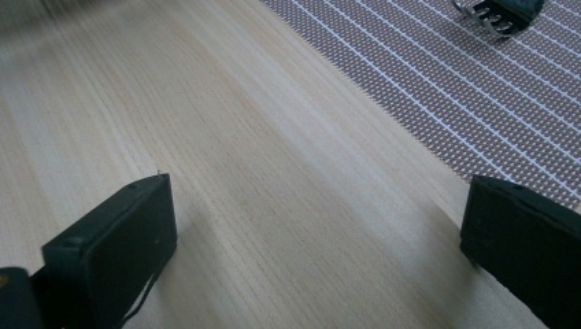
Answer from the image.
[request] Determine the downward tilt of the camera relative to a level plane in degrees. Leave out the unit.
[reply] 64
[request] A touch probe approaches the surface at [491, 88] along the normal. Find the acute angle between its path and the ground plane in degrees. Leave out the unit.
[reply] 90
